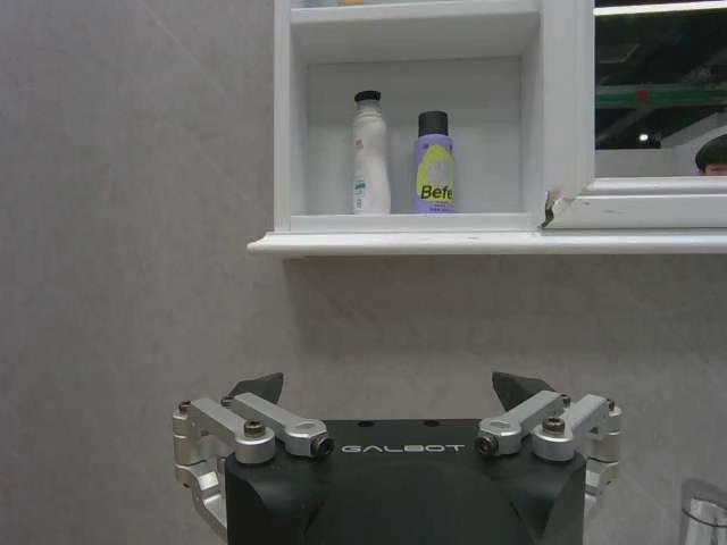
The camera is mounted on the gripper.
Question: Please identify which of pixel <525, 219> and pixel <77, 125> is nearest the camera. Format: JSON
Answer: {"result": "pixel <525, 219>"}

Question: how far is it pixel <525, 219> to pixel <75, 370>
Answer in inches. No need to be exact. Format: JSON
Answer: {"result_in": 24}

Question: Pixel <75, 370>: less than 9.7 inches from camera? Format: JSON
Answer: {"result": false}

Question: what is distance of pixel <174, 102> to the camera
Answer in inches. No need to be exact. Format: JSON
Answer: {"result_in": 24}

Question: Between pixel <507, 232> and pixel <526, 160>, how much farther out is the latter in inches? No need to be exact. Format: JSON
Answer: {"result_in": 3}

